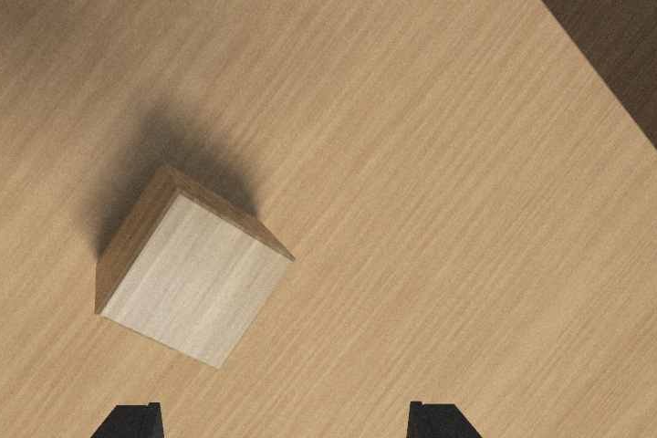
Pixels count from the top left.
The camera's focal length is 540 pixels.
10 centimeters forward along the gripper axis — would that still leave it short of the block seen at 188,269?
no

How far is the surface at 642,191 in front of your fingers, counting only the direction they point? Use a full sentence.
The axial distance from the jaws to the surface at 642,191 is 18.0 centimeters.

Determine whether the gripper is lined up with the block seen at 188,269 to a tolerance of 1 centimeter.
no

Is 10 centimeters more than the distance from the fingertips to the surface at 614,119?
no

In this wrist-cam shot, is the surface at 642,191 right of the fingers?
yes

